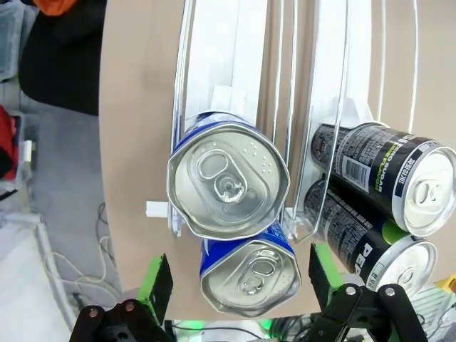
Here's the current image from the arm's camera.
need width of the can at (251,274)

approx. 4.9 cm

